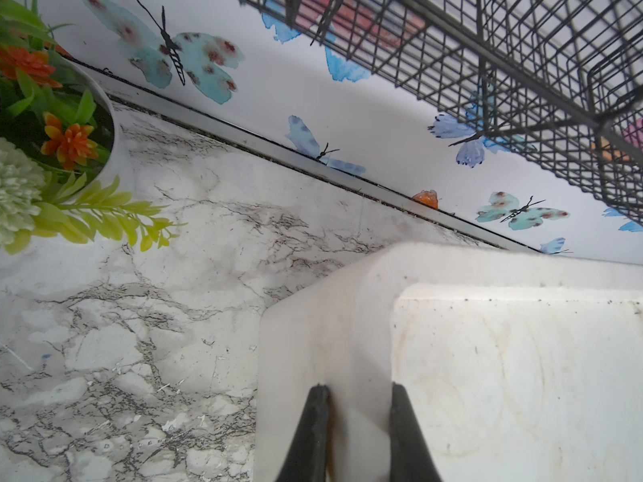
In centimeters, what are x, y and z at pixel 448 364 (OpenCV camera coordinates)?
(7.0, 6.4, 14.1)

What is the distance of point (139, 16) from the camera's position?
288mm

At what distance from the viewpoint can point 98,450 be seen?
26.6 centimetres

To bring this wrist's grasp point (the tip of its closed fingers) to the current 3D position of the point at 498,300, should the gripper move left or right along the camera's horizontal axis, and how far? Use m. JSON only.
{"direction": "right", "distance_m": 0.099}

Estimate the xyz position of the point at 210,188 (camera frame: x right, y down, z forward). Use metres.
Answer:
(-0.136, -0.060, 0.353)

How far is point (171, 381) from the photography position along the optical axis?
294 millimetres

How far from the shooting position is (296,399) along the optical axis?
11.9 centimetres

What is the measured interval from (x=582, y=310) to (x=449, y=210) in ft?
1.082

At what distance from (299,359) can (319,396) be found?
0.037 metres

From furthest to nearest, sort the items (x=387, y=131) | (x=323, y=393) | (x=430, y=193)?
1. (x=430, y=193)
2. (x=387, y=131)
3. (x=323, y=393)

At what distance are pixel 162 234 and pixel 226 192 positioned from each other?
0.145 metres

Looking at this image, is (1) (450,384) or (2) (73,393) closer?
(1) (450,384)

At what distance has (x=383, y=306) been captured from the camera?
0.088 metres

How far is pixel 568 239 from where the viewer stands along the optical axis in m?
0.485

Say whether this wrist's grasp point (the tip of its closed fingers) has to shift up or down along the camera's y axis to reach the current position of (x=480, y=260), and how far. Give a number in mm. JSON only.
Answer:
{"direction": "up", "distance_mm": 45}

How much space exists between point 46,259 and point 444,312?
362 mm

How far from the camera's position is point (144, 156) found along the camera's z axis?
337 mm

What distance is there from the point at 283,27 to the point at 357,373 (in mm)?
300

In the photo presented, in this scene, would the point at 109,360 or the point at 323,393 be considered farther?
the point at 109,360

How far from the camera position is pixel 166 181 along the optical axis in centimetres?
33.8

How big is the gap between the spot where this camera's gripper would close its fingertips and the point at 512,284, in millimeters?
81

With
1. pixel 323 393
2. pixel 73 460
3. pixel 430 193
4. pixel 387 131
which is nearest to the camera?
pixel 323 393

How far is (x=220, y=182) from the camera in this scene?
359 millimetres

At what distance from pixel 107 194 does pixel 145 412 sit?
0.206 m

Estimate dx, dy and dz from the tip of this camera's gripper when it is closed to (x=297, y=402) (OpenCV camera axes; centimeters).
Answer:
(-1.9, 1.3, 2.3)

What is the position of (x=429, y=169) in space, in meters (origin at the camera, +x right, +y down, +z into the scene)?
(0.167, -0.102, 0.403)

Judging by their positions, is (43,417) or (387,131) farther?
(387,131)
